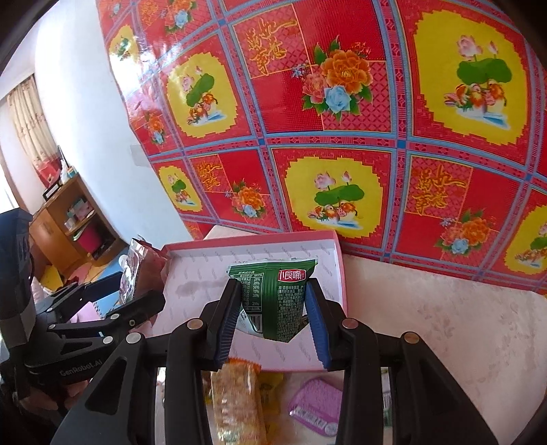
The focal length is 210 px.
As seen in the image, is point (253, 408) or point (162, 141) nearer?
point (253, 408)

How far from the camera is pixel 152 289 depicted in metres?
0.143

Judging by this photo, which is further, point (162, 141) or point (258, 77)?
point (162, 141)

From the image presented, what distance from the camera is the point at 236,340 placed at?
8.37 inches

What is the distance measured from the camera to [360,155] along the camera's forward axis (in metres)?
0.178

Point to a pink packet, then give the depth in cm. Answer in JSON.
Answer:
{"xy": [316, 404], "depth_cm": 13.2}

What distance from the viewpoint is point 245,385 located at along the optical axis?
141 millimetres

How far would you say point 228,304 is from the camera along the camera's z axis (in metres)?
0.092

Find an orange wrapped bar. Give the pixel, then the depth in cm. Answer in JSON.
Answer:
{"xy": [236, 397], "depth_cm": 13.2}

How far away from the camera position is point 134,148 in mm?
369

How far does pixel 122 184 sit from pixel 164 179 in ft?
1.113

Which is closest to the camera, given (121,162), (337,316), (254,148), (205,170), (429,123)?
(337,316)

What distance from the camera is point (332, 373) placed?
163 millimetres

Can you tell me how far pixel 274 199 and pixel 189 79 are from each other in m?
0.194

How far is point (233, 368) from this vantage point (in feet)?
0.507

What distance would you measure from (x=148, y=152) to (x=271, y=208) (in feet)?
0.925

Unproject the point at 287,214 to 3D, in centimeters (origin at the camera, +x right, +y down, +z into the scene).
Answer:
(1.8, -2.0, 28.4)

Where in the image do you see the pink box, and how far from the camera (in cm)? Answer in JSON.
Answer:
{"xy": [191, 270], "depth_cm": 30.9}

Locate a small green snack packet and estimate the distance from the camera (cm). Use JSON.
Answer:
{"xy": [277, 294], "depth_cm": 11.0}

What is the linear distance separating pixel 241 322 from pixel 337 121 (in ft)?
0.586

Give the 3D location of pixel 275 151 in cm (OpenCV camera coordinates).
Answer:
(0.2, -8.7, 22.3)
